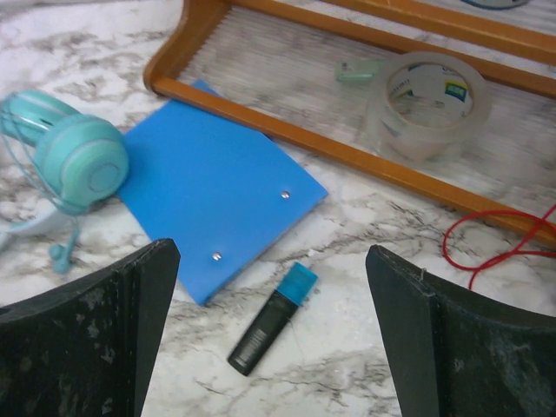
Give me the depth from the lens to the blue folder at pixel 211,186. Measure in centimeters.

It's roughly 35.1 cm from the lens.

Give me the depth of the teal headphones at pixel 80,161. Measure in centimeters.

It's roughly 30.7 cm from the lens.

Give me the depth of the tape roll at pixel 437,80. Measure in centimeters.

It's roughly 34.4 cm from the lens.

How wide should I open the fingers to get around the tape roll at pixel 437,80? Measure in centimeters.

10.8 cm, roughly.

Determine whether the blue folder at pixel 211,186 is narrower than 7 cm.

no

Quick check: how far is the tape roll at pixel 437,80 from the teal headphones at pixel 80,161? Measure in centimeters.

About 35.5 cm apart.

